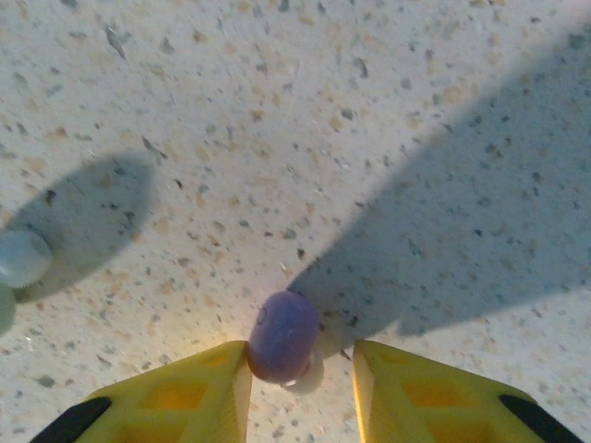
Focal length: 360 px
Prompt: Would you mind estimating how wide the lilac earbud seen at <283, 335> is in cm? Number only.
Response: 1.6

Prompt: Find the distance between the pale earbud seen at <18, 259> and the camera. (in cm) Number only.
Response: 7.7

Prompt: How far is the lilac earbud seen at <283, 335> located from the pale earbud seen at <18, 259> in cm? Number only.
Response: 6.0

